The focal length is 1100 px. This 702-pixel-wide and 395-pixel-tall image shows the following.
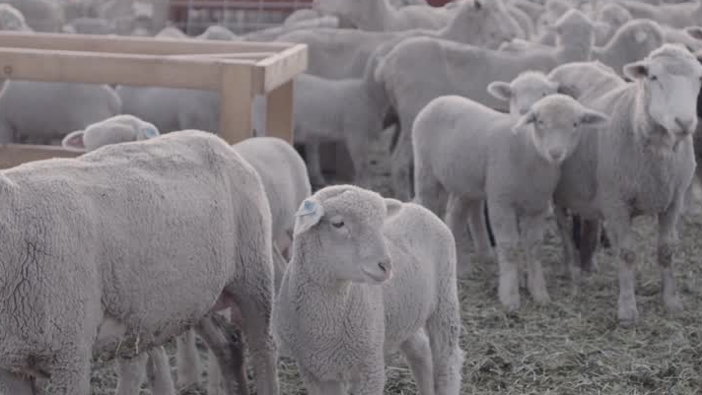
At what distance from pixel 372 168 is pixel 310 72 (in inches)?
51.3

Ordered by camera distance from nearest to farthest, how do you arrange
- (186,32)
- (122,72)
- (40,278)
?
1. (40,278)
2. (122,72)
3. (186,32)

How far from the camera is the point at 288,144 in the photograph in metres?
6.24

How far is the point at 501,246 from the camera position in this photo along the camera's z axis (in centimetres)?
715

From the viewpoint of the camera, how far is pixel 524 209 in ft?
23.6

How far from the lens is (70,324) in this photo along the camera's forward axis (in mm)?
3834

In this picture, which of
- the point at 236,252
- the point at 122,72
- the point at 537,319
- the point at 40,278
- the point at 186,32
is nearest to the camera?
the point at 40,278

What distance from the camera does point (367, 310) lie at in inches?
170

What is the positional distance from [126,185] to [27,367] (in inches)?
30.7

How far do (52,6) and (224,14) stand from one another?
253 cm

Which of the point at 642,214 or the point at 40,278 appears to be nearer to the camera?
the point at 40,278

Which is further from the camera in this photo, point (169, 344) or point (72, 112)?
point (72, 112)

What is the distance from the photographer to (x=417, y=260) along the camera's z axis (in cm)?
474

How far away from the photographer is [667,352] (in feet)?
20.5

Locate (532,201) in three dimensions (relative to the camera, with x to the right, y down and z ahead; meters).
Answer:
(1.19, 0.03, 7.13)

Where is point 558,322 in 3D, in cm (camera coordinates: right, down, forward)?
(128, 77, 674)

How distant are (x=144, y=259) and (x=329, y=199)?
720mm

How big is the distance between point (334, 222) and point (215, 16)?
1050 cm

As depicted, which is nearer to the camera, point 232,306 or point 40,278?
point 40,278

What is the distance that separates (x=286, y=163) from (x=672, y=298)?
2.86 meters

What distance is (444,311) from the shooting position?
4.91 meters

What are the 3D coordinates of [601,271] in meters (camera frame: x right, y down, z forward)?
(1.86, 0.55, 8.06)

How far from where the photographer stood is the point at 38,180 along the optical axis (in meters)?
4.03
